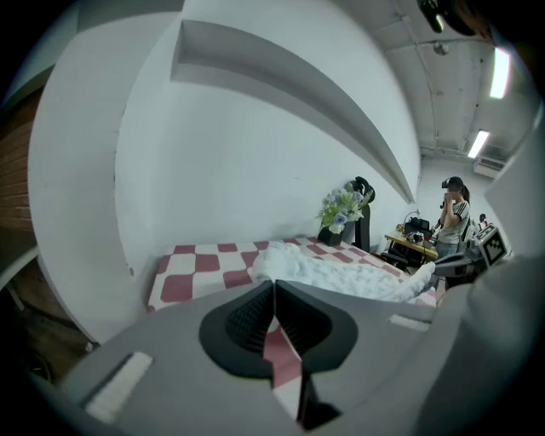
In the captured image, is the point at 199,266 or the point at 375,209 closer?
the point at 199,266

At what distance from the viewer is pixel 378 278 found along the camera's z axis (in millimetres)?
323

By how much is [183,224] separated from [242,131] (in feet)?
1.314

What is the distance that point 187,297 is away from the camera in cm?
19.9

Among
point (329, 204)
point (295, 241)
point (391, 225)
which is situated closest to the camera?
point (329, 204)

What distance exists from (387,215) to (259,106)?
2113 millimetres

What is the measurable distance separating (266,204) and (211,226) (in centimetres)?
24.2

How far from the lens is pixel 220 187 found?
17.23 inches

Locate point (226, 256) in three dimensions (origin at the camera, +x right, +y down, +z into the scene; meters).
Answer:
(-0.137, 0.121, 0.368)

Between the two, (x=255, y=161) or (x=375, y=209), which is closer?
(x=255, y=161)

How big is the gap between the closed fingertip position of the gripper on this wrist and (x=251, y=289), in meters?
0.031

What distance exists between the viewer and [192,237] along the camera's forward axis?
0.426m

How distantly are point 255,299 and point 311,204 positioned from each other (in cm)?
64.7

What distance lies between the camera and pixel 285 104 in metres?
0.457

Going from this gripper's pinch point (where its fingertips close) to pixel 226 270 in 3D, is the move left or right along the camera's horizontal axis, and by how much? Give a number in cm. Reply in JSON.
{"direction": "left", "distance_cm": 12.6}

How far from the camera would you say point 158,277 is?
0.720 ft

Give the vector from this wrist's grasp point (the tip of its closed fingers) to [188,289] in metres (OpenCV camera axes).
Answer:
(-0.181, 0.098, 0.107)

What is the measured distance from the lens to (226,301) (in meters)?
0.071

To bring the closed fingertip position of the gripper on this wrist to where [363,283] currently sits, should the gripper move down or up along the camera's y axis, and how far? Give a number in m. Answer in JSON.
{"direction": "down", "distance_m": 0.129}

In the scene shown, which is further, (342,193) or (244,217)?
(244,217)

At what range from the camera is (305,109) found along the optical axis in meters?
0.505

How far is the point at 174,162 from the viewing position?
13.45 inches

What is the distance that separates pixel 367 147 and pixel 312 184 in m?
0.720

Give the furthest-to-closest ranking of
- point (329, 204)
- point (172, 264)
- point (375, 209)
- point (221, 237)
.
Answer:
point (375, 209), point (221, 237), point (329, 204), point (172, 264)

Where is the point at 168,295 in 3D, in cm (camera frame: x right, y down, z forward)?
(-20.5, 15.4, 18.8)

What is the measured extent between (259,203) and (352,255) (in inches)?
18.50

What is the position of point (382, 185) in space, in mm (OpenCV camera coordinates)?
(1252, -361, 1166)
